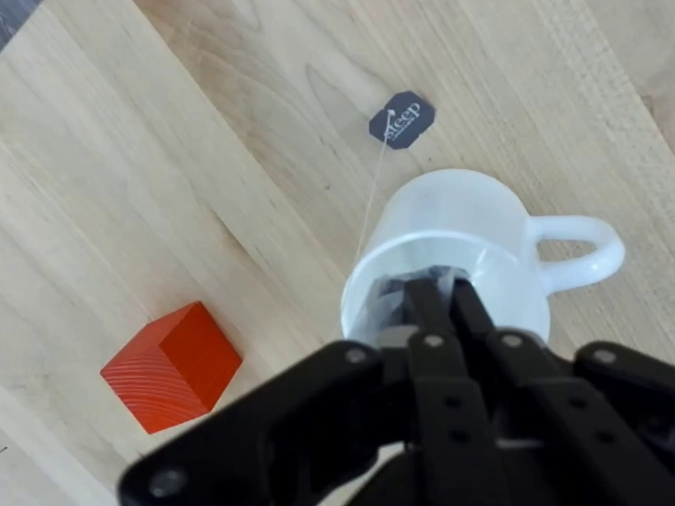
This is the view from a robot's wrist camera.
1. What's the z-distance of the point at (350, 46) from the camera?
26.8 cm.
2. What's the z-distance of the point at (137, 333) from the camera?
36.1 cm.
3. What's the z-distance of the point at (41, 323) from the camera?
39.5 cm.
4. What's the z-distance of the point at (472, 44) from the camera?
25.5 cm.
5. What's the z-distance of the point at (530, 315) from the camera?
20.5 cm.
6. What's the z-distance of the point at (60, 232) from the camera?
35.7 cm.
